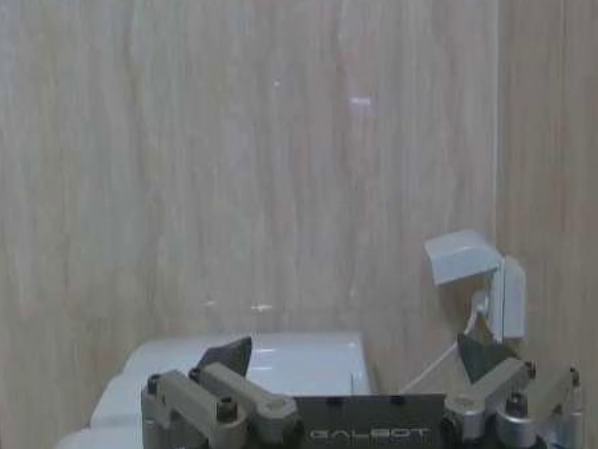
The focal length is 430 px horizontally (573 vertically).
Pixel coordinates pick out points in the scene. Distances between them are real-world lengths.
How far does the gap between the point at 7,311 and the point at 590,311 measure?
3.495 feet

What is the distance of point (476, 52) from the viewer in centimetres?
77.9

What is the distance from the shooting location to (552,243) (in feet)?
1.91

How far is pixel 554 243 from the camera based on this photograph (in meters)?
0.57

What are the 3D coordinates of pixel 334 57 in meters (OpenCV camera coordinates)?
(0.067, -0.238, 0.809)

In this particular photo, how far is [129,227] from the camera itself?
0.90 meters

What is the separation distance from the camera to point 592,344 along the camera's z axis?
0.49 meters

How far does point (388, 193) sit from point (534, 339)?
32.4 centimetres

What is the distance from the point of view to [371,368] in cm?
86.3

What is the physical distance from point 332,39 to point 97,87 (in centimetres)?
46.5

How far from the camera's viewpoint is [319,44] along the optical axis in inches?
31.86

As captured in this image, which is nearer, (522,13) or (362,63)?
(522,13)

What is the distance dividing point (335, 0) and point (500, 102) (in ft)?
1.12

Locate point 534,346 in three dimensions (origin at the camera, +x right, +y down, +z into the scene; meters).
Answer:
(0.374, 0.145, 0.648)

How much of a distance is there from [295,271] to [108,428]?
38.6 cm

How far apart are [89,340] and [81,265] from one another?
4.76 inches

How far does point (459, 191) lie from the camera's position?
809mm

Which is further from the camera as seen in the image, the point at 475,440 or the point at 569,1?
the point at 569,1

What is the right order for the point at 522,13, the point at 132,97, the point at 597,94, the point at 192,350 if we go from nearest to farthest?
the point at 597,94
the point at 522,13
the point at 192,350
the point at 132,97

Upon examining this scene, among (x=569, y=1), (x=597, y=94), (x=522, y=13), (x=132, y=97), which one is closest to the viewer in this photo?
(x=597, y=94)

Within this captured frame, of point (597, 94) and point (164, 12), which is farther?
point (164, 12)

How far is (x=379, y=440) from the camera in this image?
12.9 centimetres

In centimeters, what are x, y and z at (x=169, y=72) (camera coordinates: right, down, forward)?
(-24.8, -22.1, 85.0)
